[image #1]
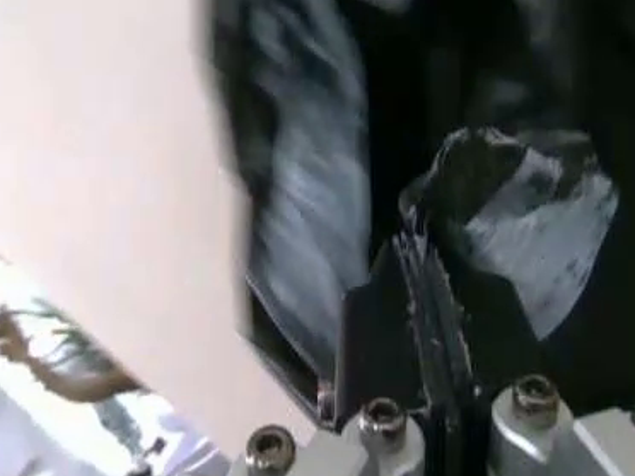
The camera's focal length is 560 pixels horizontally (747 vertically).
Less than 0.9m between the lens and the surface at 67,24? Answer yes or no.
yes
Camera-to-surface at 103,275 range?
I'd estimate 0.633m.
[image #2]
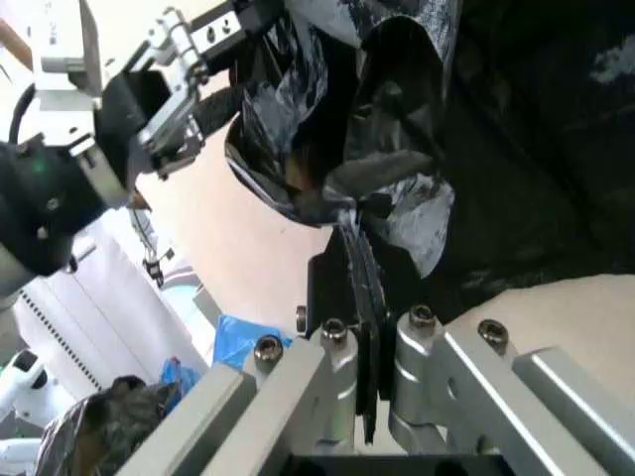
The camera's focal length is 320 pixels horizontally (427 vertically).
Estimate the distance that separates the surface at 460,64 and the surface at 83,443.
It comes to 0.926m.
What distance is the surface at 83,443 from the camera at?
The surface at 83,443 sits about 0.732m away.
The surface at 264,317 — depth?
Somewhere near 0.630m.
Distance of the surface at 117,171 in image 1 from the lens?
0.548m from the camera.
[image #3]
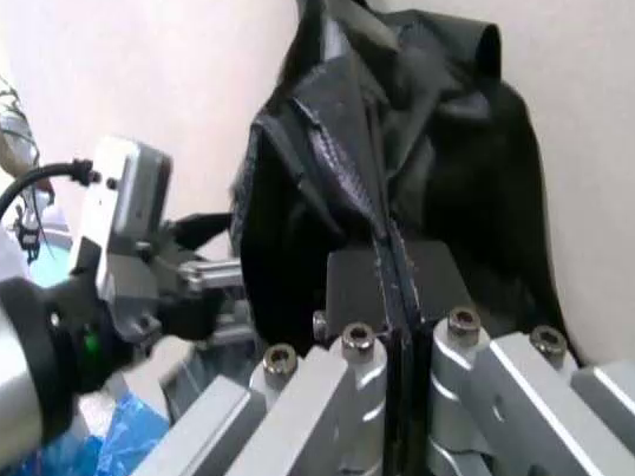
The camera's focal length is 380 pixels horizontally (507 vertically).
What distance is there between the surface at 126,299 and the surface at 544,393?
My estimate is 0.245m.
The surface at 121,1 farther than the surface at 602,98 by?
0.199m more distance.
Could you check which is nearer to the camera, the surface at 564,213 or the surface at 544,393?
The surface at 544,393 is closer.
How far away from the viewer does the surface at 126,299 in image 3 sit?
Roughly 0.249m.
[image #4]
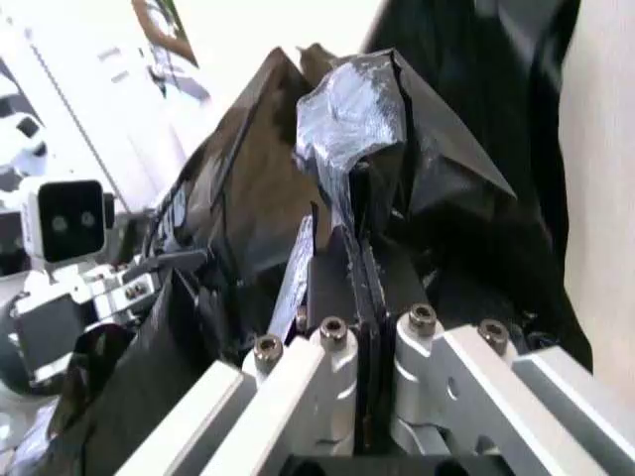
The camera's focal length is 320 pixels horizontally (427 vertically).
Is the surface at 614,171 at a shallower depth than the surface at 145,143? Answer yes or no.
yes
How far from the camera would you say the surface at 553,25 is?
The depth is 0.263m.
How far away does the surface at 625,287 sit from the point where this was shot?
The surface at 625,287 sits about 0.393m away.
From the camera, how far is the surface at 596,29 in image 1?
0.280m.
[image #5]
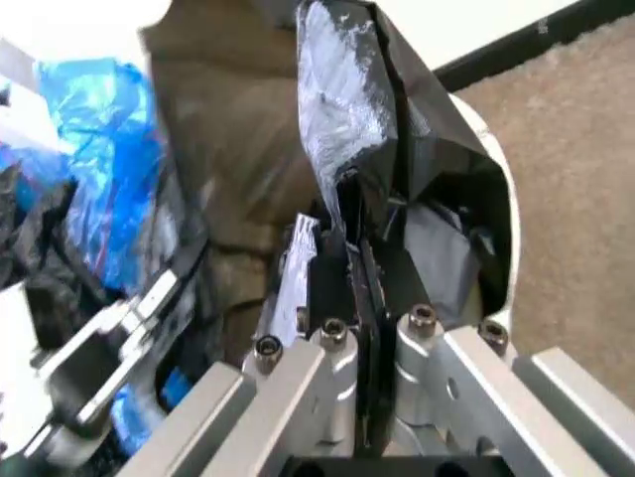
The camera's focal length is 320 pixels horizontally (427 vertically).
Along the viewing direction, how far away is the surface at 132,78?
Its depth is about 0.607m.
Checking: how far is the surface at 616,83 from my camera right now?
The surface at 616,83 sits about 0.437m away.
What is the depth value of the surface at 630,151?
Maybe 0.410m.
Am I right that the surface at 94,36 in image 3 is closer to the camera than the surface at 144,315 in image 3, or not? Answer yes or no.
no
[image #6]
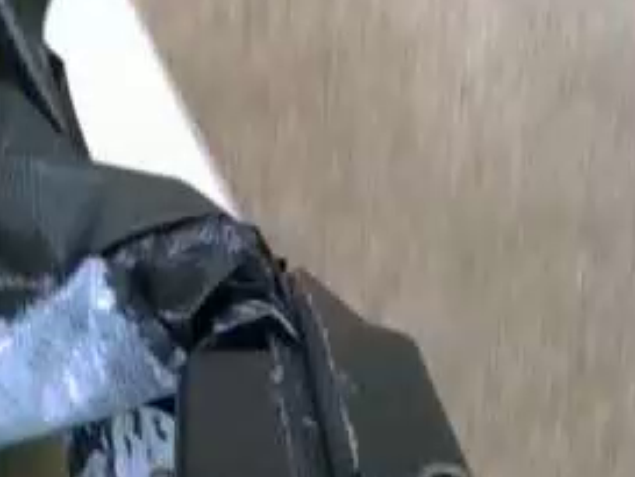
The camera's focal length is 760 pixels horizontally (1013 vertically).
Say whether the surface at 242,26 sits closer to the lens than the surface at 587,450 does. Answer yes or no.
no
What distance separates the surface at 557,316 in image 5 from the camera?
Looks like 0.417m.
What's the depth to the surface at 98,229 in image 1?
About 0.599m.
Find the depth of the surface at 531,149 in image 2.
That's 0.266m.
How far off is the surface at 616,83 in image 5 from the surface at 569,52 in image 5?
0.071m or so.
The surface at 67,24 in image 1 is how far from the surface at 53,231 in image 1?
That's roughly 0.210m.
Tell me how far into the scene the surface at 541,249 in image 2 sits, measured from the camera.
0.291m.
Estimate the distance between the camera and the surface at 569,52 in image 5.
Depth: 0.477m.
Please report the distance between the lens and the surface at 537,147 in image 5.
It's 0.476m away.
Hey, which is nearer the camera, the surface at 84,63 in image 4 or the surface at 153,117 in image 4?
The surface at 84,63 in image 4.
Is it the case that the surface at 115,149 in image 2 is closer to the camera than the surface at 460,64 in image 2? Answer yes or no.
yes
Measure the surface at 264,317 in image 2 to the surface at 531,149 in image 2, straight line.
They're about 0.490m apart.
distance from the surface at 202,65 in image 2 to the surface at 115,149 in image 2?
Roughly 0.069m.
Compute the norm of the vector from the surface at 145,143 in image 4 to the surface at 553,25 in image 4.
1.212m
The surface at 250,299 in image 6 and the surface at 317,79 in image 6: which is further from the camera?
The surface at 317,79 in image 6 is deeper.
